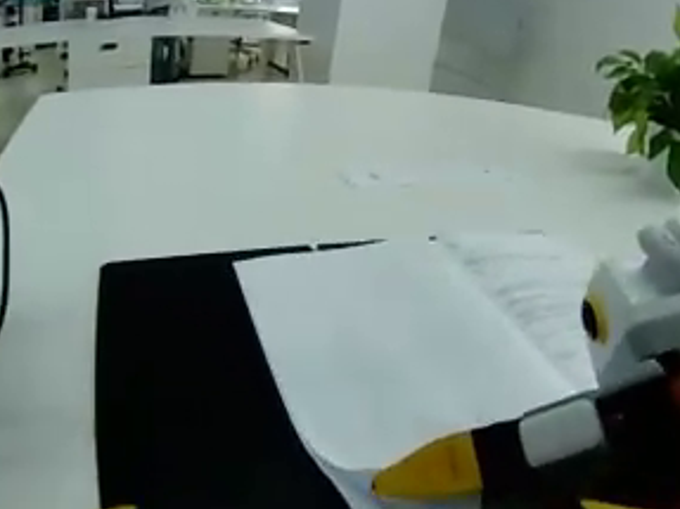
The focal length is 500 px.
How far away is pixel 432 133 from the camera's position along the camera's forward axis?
2.862 ft

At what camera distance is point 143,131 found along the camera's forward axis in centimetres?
69.7

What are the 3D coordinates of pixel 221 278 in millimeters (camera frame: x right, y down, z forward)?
(-94, 18, 387)

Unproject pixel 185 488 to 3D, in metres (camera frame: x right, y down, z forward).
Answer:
(-0.078, 0.115, 0.221)

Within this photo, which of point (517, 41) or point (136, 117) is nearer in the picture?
point (136, 117)

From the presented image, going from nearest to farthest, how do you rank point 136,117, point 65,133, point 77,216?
point 77,216
point 65,133
point 136,117

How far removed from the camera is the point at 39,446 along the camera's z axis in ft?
0.729

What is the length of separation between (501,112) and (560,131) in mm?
163

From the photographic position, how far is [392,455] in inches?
10.02

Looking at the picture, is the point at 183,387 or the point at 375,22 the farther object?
the point at 375,22

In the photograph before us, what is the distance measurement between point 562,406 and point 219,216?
37.5cm

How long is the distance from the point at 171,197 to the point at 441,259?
0.283m

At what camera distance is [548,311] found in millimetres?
387

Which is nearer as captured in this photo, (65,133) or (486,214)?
(486,214)

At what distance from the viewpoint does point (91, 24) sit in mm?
2277

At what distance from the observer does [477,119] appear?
1.070 m

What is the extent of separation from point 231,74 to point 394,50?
7.715ft

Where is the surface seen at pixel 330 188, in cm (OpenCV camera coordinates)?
(-1.1, -7.7, 57.2)

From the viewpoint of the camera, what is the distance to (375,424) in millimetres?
273

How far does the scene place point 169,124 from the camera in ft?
2.408

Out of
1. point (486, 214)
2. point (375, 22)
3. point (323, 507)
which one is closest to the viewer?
point (323, 507)

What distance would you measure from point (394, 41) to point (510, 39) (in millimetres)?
836

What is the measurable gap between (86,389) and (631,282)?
305 mm
